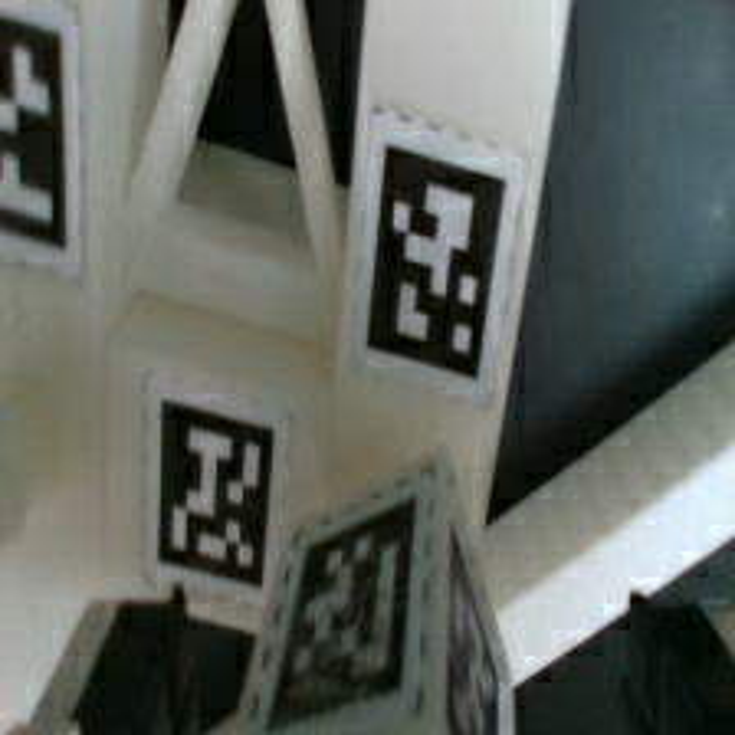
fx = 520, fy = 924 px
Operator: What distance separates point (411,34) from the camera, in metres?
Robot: around 0.08m
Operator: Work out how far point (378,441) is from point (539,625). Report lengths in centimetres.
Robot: around 12cm
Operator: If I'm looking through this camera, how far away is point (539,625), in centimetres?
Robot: around 19cm
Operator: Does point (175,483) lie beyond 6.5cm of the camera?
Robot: yep
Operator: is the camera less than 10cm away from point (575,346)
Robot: nope
